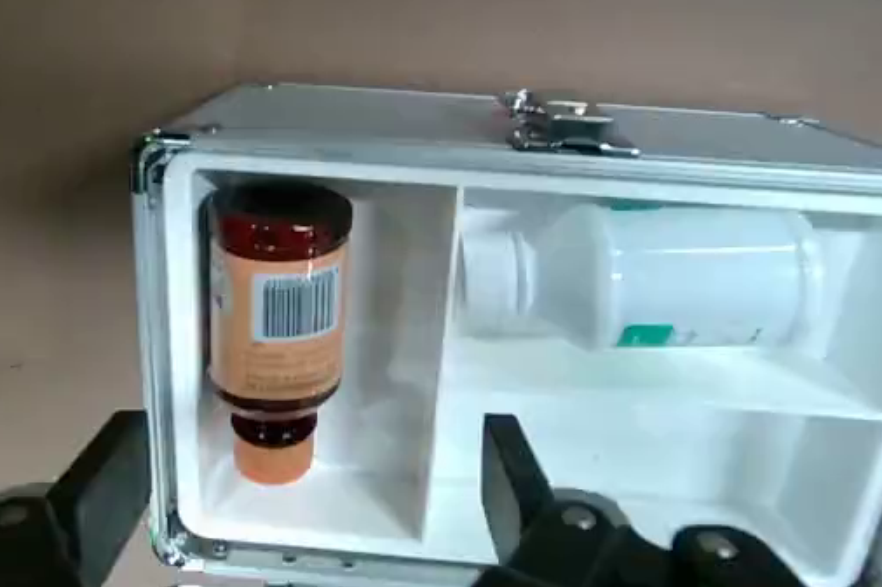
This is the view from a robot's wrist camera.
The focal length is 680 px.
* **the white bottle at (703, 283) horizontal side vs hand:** right
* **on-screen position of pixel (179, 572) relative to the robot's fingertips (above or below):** below
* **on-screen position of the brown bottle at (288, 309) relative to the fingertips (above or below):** above
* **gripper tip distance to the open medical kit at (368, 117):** 4 in
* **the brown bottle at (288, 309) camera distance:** 8 in
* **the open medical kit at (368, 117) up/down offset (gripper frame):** up 3 in
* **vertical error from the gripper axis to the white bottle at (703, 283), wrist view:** up 1 in
